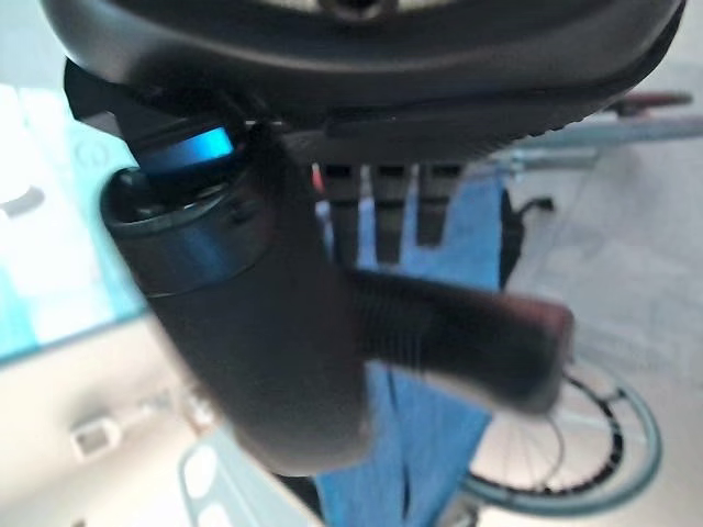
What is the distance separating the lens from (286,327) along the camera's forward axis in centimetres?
6.3

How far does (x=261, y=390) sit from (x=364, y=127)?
2.12 inches

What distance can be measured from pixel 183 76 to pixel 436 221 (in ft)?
0.35

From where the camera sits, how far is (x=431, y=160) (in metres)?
0.07

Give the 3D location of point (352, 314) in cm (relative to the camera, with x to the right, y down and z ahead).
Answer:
(0.1, 1.0, 8.3)

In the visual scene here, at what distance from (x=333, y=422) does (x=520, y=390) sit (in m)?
0.05

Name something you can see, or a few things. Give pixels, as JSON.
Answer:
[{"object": "grip", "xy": [460, 342]}]

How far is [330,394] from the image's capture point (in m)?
0.07

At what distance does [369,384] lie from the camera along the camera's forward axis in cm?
8.6

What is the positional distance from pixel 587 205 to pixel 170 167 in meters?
0.81

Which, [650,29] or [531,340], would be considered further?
[531,340]

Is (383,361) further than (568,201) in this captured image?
No

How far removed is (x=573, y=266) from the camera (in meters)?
0.72

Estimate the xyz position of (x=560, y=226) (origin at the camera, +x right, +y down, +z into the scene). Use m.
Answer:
(0.461, -0.103, 0.713)

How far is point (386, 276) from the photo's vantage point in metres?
0.10

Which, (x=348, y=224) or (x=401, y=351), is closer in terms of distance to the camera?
(x=401, y=351)

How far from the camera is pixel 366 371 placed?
0.08 meters

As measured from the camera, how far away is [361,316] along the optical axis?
0.09 meters
